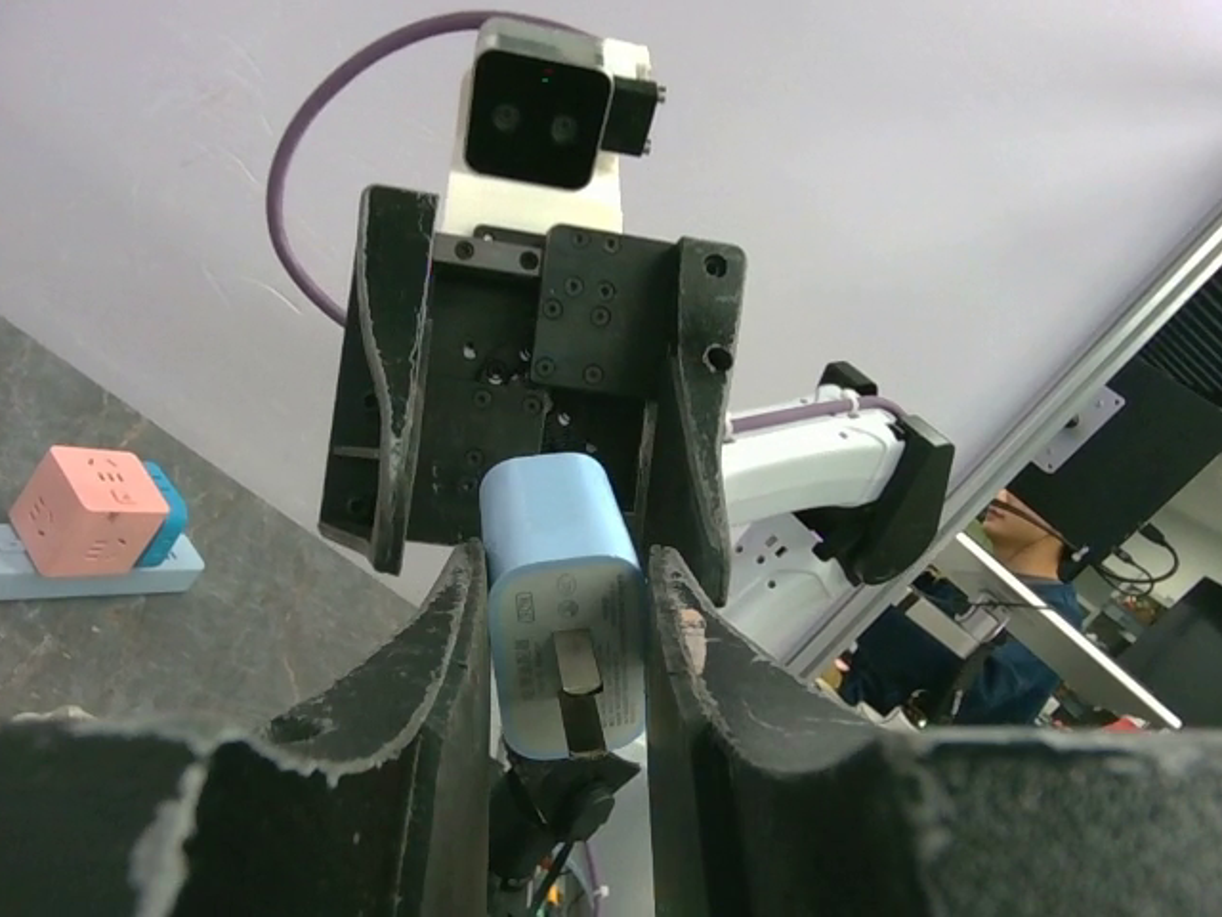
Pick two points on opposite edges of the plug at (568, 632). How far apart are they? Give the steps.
True span ≈ 5.5 cm
Endpoints: (555, 456), (577, 749)
Apparent span = √((577 - 555)² + (749 - 456)²) = 294 px
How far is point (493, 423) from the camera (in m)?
0.248
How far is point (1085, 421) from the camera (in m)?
0.954
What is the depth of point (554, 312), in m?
0.250
